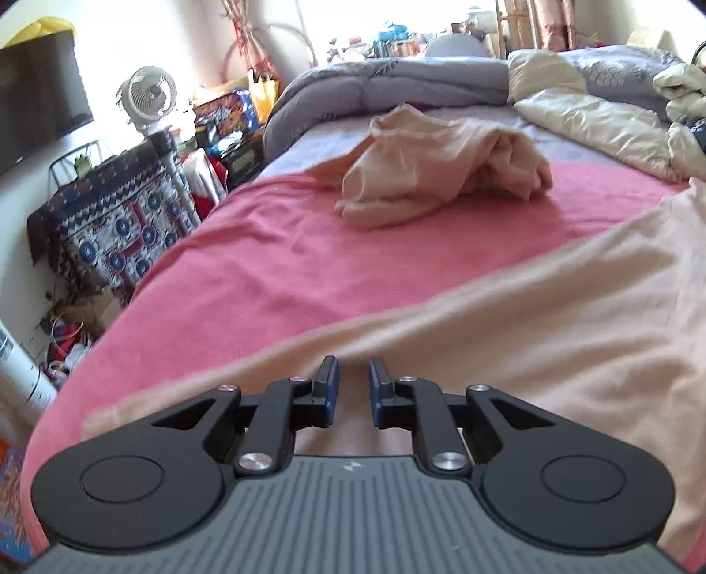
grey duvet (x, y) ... (397, 83)
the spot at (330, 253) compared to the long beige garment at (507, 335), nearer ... the long beige garment at (507, 335)
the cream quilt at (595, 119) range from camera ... 466 millimetres
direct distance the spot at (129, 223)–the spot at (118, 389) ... 1147 millimetres
